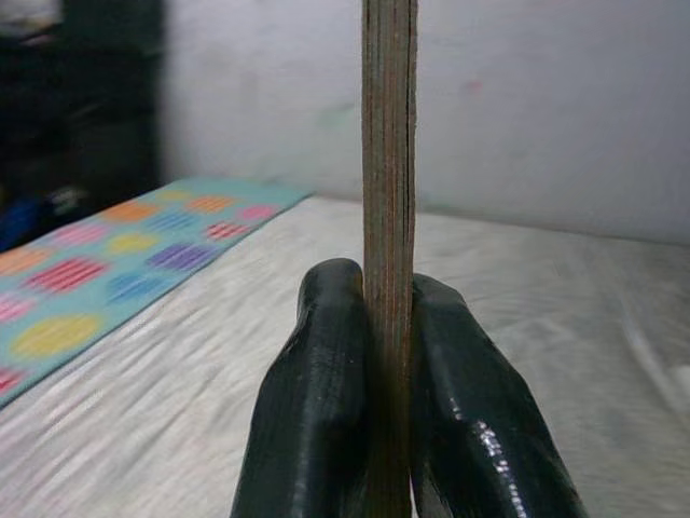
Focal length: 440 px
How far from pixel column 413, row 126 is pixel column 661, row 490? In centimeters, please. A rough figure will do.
68
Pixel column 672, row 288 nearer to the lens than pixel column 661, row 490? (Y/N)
N
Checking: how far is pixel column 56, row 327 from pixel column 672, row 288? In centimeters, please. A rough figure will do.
132
